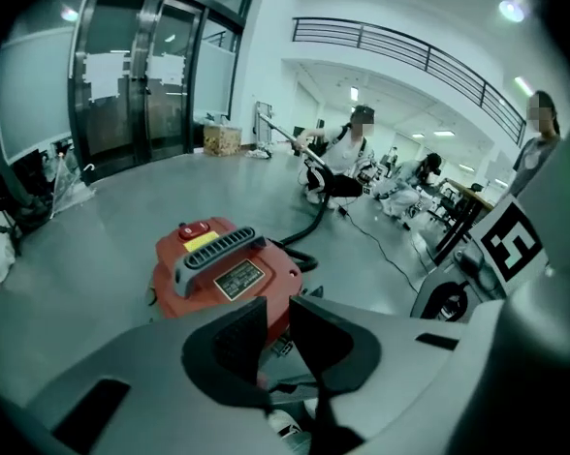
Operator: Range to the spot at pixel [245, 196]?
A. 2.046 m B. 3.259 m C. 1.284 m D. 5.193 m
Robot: C
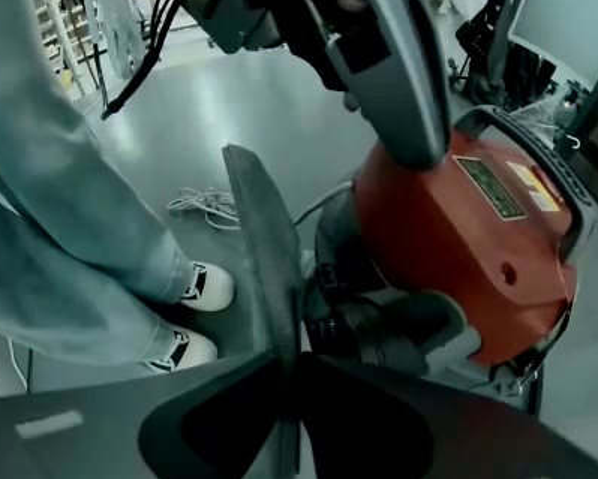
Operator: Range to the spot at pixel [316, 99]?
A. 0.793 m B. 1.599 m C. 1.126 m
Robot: C
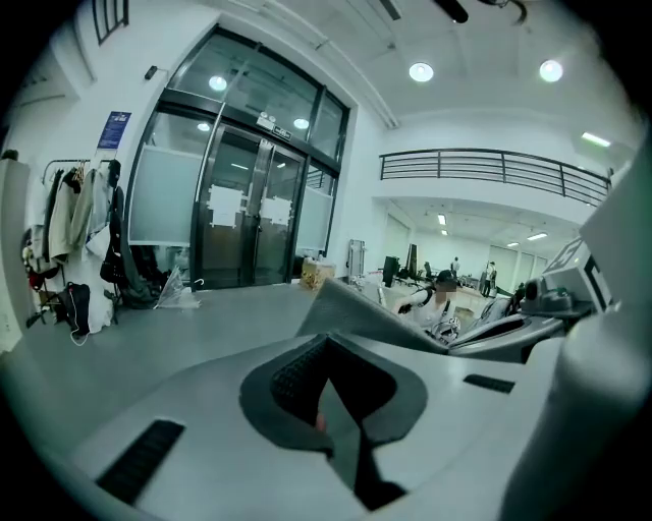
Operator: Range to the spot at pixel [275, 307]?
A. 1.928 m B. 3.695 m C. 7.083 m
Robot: A
